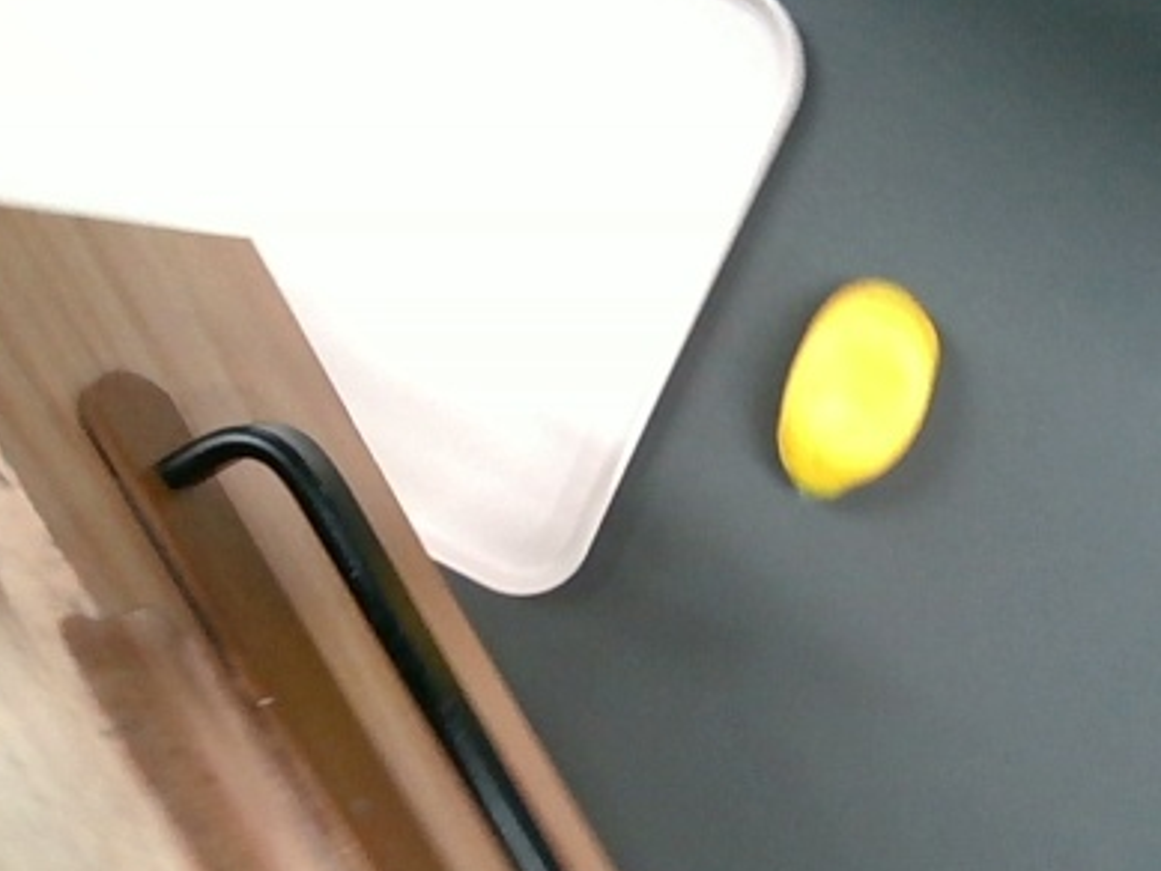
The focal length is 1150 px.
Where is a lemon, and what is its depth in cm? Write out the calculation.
Location: (861, 380)
Opposite edges: (823, 496), (893, 284)
Size in pixels = sqrt((893 - 823)**2 + (496 - 284)**2) = 223 px
Actual size ~ 8.5 cm
Distance = focal length * actual size / size in pixels = 1150 * 8.5 / 223 = 43.8 cm
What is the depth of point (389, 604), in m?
0.227
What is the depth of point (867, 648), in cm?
49.9
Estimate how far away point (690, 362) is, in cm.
48.0
